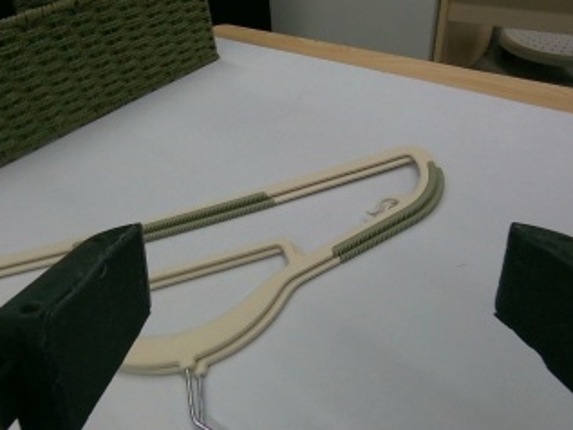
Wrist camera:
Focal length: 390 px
Relative to the camera, the surface at (x=9, y=78) sits at a depth of 37.0 cm.
Relative to the camera, the surface at (x=22, y=217) sits at a depth of 32.9 cm.
Relative to the camera, the surface at (x=566, y=266) sits at a depth of 7.6 cm.
Relative to the camera, the surface at (x=192, y=344) sits at a depth of 22.2 cm.
Relative to the camera, the surface at (x=555, y=74) sits at a depth of 159.1 cm.
Relative to the camera, the surface at (x=470, y=107) sits at a depth of 37.8 cm.
The surface at (x=192, y=344) and the surface at (x=476, y=196) sit about 22.2 cm from each other.
From the surface at (x=555, y=74) to the surface at (x=22, y=217) it is 191.6 cm.
